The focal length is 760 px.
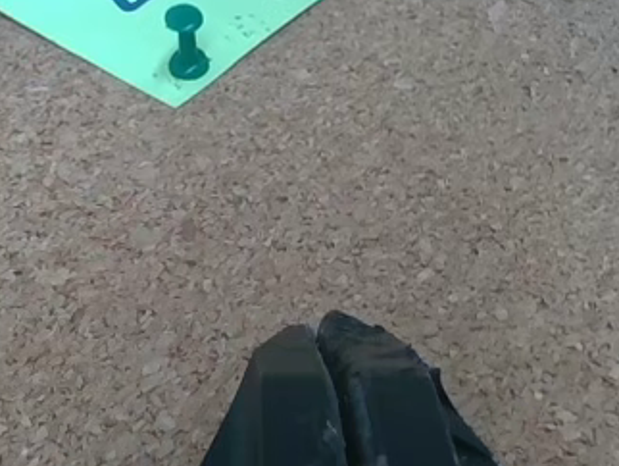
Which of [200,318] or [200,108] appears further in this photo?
[200,108]

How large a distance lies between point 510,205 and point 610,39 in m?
0.055

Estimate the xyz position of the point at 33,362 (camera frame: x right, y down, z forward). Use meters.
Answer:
(-0.039, 0.018, 0.104)

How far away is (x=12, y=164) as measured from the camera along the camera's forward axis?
0.128 meters

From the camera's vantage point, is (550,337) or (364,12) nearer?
(550,337)

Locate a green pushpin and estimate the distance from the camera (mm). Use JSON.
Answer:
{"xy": [187, 37], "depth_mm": 141}

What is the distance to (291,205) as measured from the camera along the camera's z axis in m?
0.126

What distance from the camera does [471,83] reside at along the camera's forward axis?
14.9cm

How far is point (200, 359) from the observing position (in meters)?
0.106

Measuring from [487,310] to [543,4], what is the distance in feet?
0.273

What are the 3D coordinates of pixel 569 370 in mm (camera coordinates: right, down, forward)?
(37, 20, 109)

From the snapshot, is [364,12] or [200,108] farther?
[364,12]

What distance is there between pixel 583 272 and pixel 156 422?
0.227 feet

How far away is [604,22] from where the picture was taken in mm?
164

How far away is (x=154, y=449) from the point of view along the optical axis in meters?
0.097

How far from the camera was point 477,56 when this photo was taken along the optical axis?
15.4 cm

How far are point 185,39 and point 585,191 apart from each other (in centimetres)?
7.6

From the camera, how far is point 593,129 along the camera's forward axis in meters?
0.142
